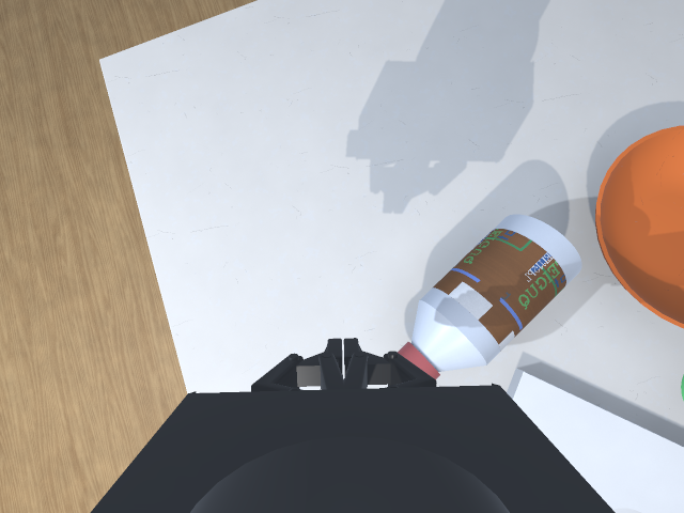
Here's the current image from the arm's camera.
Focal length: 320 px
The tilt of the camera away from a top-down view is 10 degrees.
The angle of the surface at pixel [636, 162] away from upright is 47 degrees.
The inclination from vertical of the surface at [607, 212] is 54 degrees.
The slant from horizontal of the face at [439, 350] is 34 degrees.
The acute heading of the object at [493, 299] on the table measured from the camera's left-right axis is 43 degrees.
